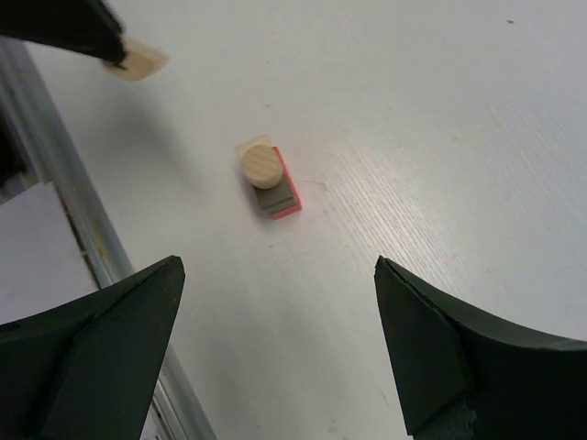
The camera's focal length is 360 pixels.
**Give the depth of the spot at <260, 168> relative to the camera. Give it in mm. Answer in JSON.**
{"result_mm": 272}

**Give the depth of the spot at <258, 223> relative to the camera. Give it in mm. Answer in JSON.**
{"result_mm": 357}

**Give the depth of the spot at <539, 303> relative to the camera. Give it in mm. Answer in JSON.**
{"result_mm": 320}

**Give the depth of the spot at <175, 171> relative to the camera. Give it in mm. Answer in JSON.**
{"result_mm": 373}

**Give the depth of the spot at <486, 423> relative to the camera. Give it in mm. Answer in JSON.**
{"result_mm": 69}

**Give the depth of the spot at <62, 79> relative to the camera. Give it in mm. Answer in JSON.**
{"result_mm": 402}

